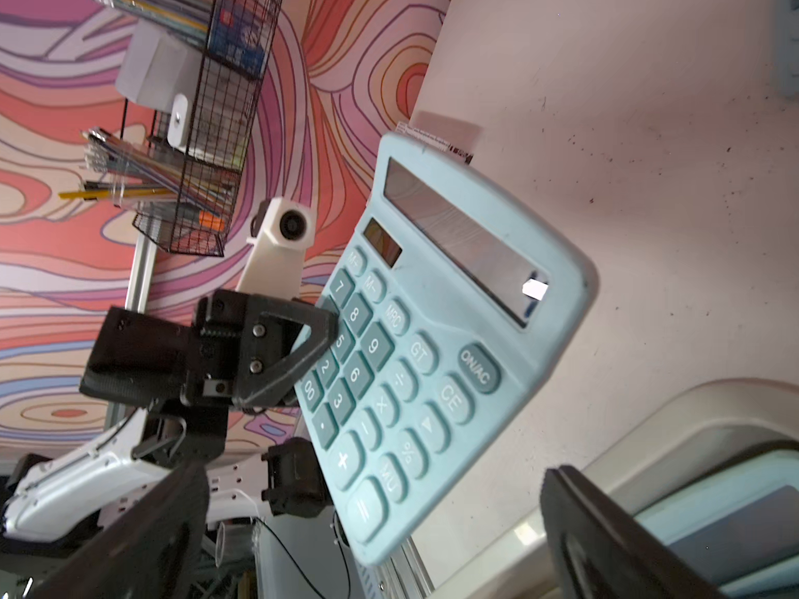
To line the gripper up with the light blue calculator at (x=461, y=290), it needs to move 2.9 centimeters to the right.
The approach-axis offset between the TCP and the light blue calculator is 5.5 centimeters.
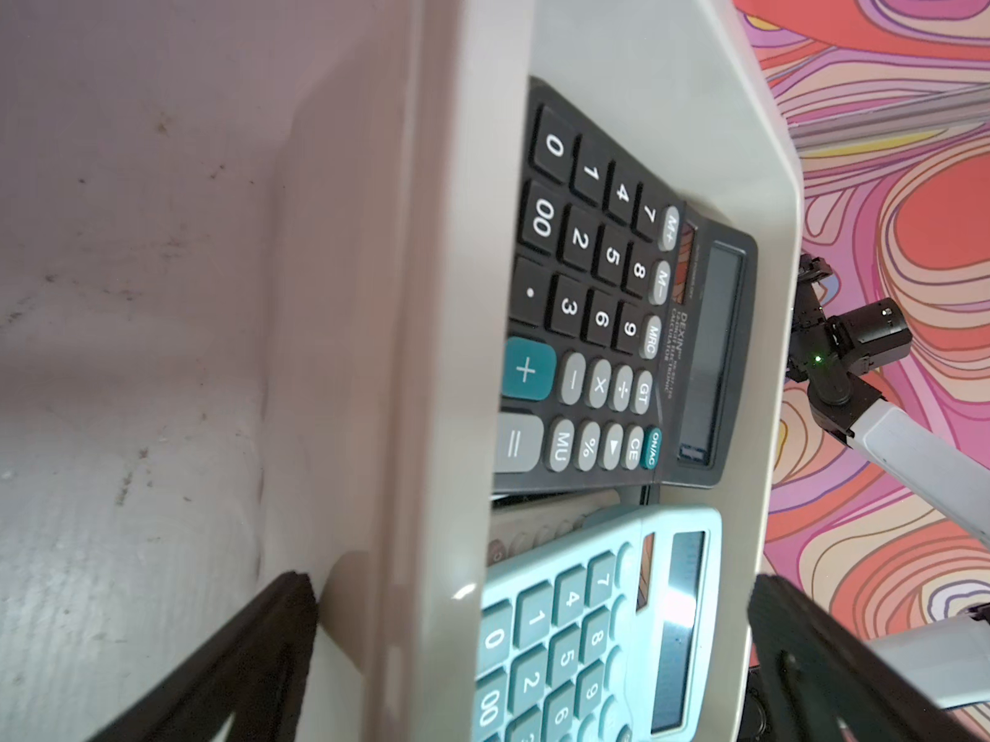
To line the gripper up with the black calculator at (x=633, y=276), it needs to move 2.9 centimeters to the right.
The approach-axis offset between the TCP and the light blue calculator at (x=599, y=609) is 4.6 centimeters.
